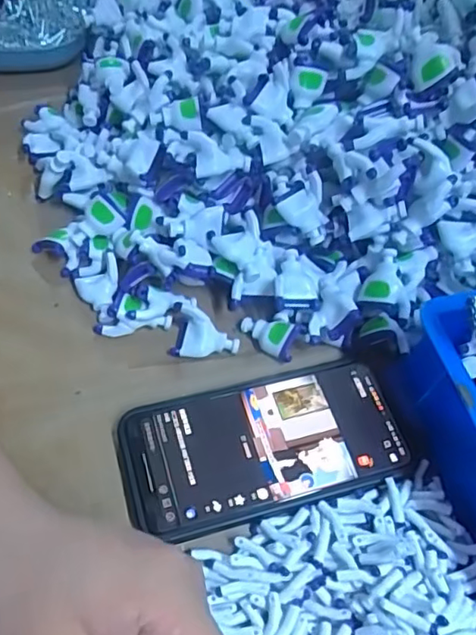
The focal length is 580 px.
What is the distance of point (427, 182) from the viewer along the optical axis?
371 mm

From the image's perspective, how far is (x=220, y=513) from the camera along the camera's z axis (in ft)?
0.999

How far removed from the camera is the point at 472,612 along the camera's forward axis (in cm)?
27.3

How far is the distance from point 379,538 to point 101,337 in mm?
203

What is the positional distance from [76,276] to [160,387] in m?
0.105

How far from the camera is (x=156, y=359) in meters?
0.363

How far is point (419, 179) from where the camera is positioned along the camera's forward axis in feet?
1.224

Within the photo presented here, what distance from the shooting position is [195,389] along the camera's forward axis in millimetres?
349

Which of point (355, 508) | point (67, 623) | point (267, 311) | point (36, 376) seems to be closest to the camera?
point (67, 623)

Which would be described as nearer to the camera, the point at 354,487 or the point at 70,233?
the point at 354,487

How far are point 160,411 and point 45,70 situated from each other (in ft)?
1.132

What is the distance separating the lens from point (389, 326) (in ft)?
1.218

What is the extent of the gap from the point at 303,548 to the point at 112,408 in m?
0.133

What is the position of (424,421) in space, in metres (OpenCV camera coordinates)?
(0.107, 0.061, 0.341)

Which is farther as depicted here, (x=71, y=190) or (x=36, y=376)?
(x=71, y=190)

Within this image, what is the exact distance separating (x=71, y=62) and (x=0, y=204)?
0.165 metres

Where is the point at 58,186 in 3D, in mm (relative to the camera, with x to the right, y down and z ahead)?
(-131, -95, 417)

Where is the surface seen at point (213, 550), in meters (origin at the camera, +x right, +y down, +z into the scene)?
(-0.013, 0.122, 0.298)

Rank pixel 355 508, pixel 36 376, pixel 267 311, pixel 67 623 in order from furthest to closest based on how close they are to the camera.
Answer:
pixel 267 311 → pixel 36 376 → pixel 355 508 → pixel 67 623

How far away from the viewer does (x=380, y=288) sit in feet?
1.204

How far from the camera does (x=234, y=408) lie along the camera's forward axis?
1.112ft

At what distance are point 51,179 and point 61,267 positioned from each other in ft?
0.225

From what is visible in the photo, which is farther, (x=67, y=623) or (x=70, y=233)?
(x=70, y=233)
